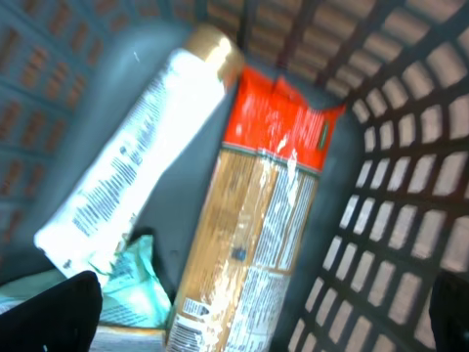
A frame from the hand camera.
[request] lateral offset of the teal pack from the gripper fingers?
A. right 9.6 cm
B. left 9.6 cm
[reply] B
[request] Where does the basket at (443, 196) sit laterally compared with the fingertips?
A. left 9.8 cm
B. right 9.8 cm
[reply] B
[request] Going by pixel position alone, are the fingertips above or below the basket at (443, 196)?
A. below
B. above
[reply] A
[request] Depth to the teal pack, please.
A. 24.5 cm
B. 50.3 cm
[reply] A
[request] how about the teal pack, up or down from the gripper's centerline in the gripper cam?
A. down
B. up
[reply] A
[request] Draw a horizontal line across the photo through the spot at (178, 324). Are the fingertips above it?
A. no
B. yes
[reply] B
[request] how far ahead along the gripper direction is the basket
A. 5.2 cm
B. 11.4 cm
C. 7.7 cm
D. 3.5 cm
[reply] C
